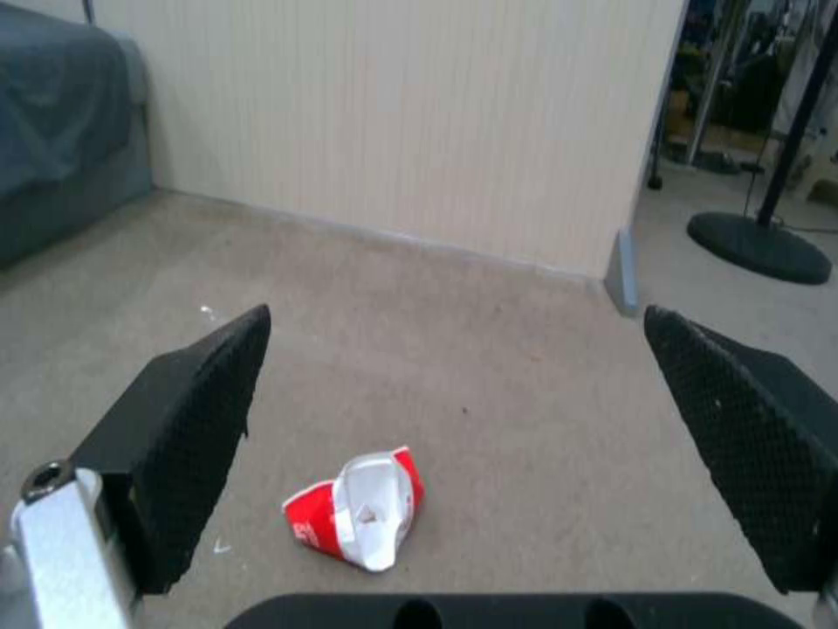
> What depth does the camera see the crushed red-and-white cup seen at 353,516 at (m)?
0.439
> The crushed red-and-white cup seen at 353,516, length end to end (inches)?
5.6
